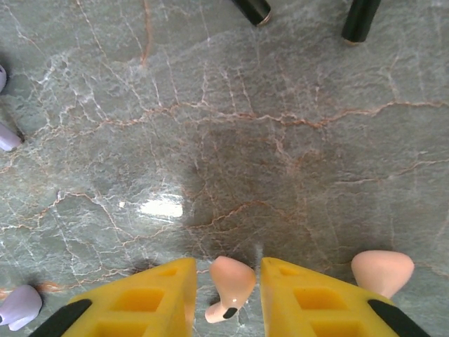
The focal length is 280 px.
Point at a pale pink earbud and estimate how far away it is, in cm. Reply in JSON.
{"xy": [233, 277], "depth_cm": 8.9}
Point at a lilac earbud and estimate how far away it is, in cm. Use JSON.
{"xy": [21, 307], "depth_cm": 11.7}
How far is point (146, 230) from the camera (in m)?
0.101
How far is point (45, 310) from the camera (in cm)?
12.9
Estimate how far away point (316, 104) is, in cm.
7.5
